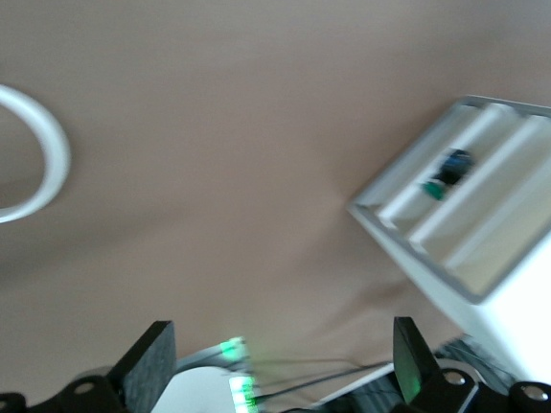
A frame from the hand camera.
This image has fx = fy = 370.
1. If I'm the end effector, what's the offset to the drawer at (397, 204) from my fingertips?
right by 13.9 cm, then up by 0.3 cm, then forward by 38.5 cm
